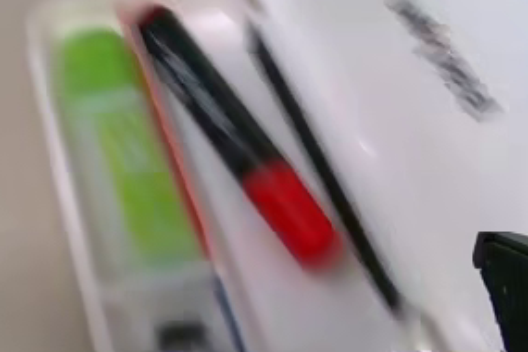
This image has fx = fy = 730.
(1) If you cropped inward from the right edge of this photo, which would be cut off first, the red marker at (264,173) or the green marker at (123,169)?
Solution: the red marker
(2) If this photo were mirrored left-to-right, would the green marker at (123,169) then appear to the right of the red marker at (264,173)?
Solution: yes
